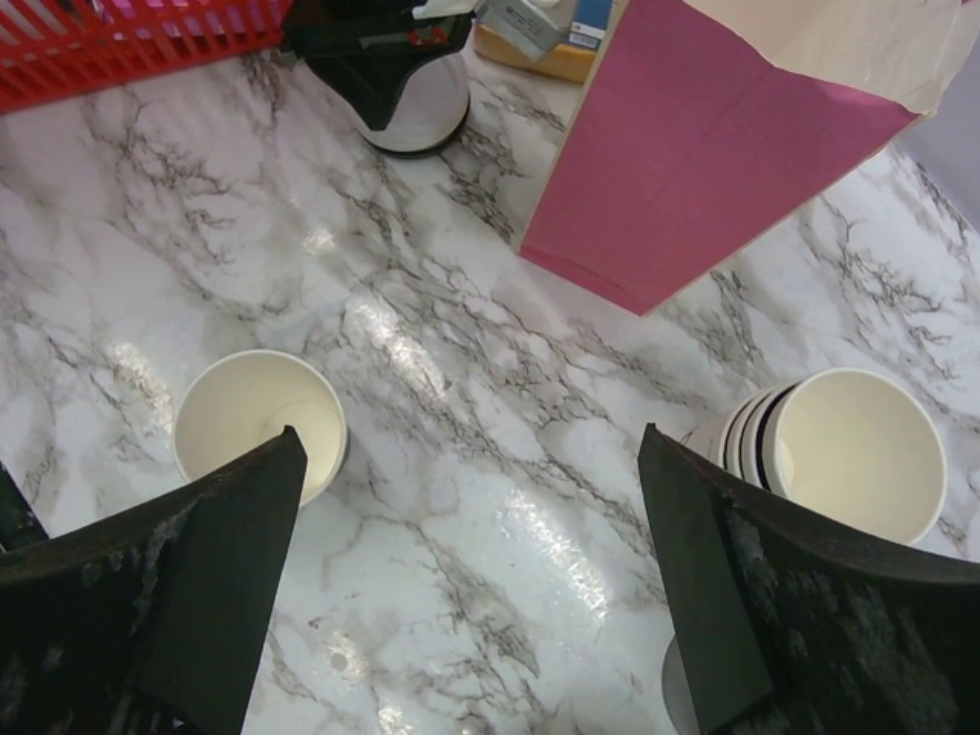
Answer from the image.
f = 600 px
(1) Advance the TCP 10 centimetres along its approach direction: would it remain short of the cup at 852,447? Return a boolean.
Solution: False
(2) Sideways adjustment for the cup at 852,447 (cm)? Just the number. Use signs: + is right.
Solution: 18.9
